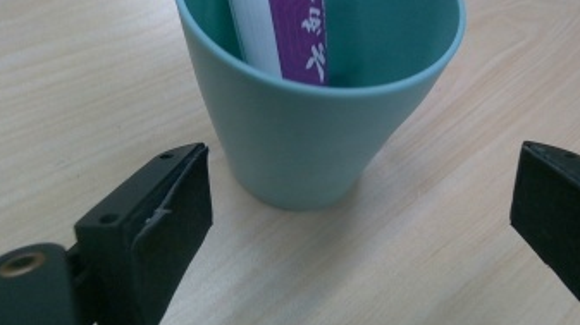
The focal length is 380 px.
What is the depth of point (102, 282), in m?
0.063
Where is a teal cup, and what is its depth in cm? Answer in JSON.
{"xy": [317, 95], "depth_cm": 8.9}
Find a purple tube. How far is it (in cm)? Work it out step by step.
Pixel: (293, 2)
Edges: (231, 10), (324, 6)
Size in the image = sqrt((324 - 231)^2 + (10 - 6)^2) = 93 px
Actual size: about 3.3 cm
Distance = focal length * actual size / size in the image = 380 * 3.3 / 93 = 13.5 cm
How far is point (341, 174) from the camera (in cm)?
14.3
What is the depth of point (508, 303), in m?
0.175
